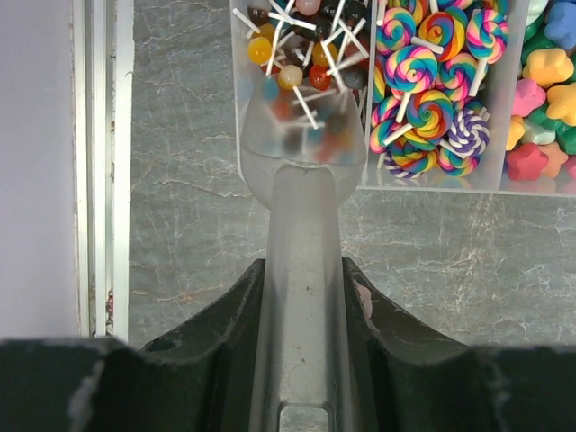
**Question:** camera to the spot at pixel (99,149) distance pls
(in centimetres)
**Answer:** around 32.3 cm

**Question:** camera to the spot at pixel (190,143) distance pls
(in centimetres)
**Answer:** around 28.8 cm

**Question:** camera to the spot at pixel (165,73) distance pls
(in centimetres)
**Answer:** around 27.5 cm

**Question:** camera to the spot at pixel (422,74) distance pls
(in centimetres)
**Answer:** around 20.3 cm

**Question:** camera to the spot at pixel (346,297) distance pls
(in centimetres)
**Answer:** around 10.6 cm

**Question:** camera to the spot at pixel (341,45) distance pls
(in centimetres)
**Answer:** around 20.4 cm

